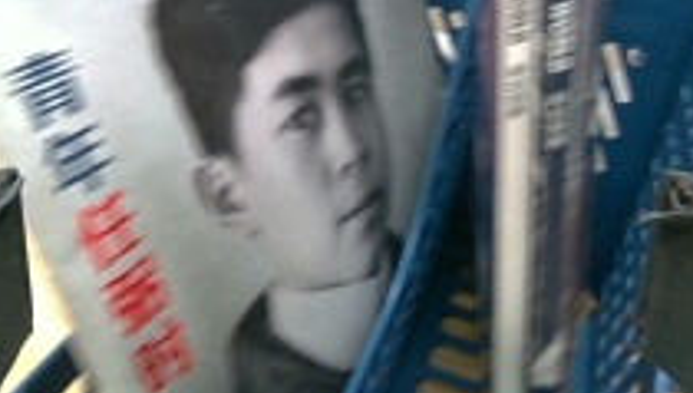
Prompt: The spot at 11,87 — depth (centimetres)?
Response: 16.2 cm.

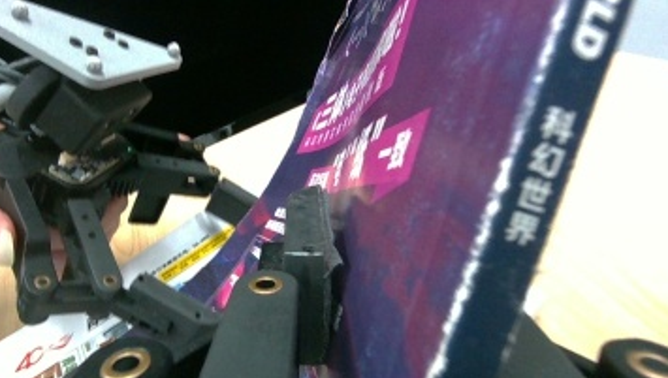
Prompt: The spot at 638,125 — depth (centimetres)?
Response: 31.8 cm.

